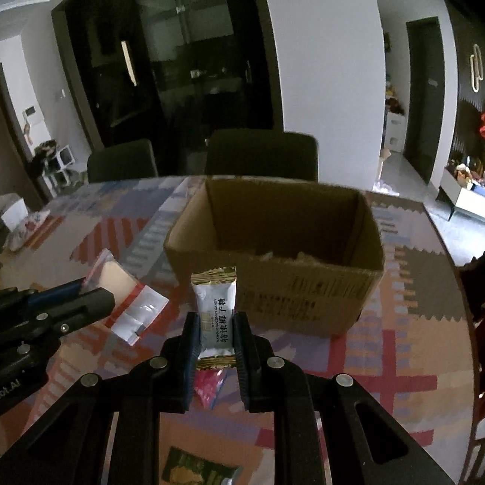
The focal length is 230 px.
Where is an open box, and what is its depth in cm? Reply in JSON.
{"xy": [302, 294], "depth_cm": 22.7}
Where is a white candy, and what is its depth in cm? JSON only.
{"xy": [214, 306], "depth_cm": 12.1}
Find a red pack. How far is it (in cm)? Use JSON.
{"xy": [209, 388], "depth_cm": 24.8}
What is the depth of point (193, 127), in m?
1.42
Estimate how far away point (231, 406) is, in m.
0.25
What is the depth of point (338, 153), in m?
1.13
